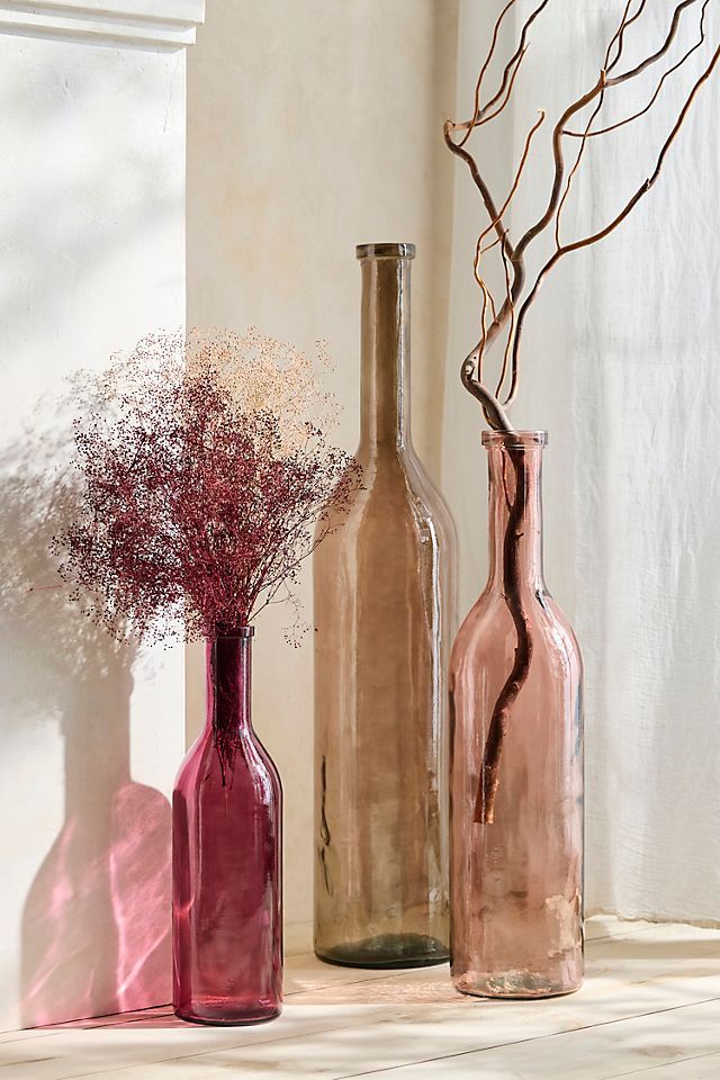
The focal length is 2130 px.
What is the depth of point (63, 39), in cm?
267.3
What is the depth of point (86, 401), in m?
2.700
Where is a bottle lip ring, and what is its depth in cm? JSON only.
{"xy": [515, 439], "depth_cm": 279.6}
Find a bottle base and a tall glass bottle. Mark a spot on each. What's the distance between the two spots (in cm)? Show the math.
Bottle base: at (387, 952), depth ~ 298.2 cm
Tall glass bottle: at (381, 672), depth ~ 296.5 cm
Gap across the image ~ 39.4 cm
Depth gap = 298.2 - 296.5 = 1.7 cm
Straight-line distance = sqrt(gap across the image**2 + depth gap**2) = sqrt(39.4**2 + 1.7**2) = 39.4 cm
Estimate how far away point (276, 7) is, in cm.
324.1
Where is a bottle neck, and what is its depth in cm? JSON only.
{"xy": [385, 352], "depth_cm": 297.0}
